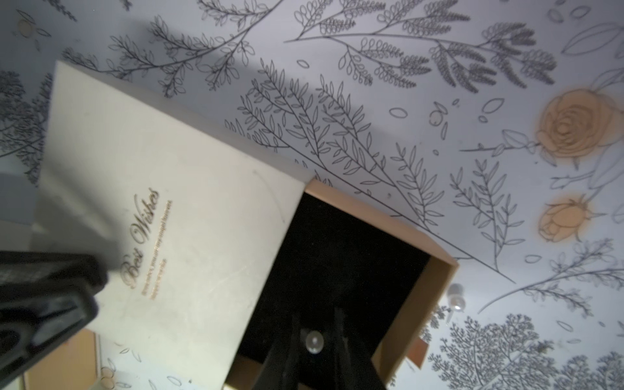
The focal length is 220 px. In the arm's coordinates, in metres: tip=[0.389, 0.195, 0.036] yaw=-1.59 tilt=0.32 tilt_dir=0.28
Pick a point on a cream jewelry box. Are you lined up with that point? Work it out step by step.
Cream jewelry box: at (163, 195)
Going straight down, the gripper lands at: (320, 290)
Offset right in the image ≈ -0.055 m
Offset up in the image ≈ 0.052 m
Image right, in the arm's axes = (cos(yaw), sin(yaw)) = (cos(-1.59), sin(-1.59)) = (-0.019, -1.000)
Image up, in the arm's axes = (-sin(yaw), cos(yaw)) = (1.000, -0.019)
Move = offset right * image right + offset up * image up = -0.055 * (-0.019, -1.000) + 0.052 * (1.000, -0.019) = (0.053, 0.054) m
New position = tip + move = (0.389, 0.195) + (0.053, 0.054) = (0.442, 0.249) m
Length of the move = sqrt(0.053^2 + 0.054^2) = 0.076 m
Lined up (within 0.02 m)? 0.076 >= 0.02, so no
